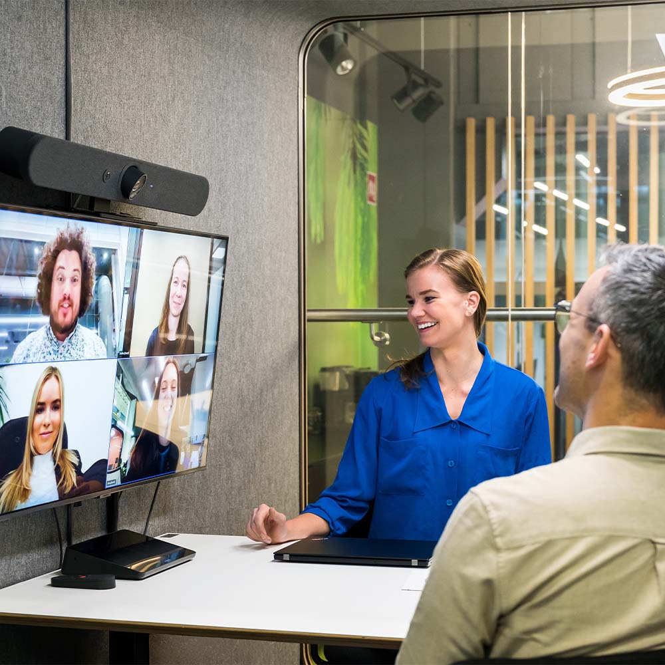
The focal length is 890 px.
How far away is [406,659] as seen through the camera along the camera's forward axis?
1.10m

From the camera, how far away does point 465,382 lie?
262 centimetres

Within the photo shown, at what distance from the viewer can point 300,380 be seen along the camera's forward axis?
3.71 meters

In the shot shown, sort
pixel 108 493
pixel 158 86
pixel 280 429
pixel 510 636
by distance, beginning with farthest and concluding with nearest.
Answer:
pixel 280 429 > pixel 158 86 > pixel 108 493 > pixel 510 636

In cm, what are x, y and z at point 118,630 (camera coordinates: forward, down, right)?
(171, 57, -41)

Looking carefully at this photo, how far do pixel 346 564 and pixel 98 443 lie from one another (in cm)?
65

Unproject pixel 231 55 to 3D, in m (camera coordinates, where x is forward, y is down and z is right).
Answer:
(3.09, -0.96, -0.35)

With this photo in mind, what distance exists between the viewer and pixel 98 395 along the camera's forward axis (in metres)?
2.07

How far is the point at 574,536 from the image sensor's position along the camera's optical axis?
101cm

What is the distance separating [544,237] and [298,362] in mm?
1118

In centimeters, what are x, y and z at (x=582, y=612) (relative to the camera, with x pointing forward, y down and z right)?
(102, 32, 29)

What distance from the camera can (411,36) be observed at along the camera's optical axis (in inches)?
144

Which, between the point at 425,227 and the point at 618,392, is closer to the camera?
the point at 618,392

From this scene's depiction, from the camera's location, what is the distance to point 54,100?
2.14 metres

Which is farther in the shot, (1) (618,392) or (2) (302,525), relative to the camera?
(2) (302,525)

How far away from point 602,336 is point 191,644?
215cm

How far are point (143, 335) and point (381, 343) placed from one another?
1623mm

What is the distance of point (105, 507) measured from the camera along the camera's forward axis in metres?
2.36

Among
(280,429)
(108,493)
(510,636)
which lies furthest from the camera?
(280,429)

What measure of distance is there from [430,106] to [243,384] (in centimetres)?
141

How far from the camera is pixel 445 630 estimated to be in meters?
1.05

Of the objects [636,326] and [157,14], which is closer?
[636,326]

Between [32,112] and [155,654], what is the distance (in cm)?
160
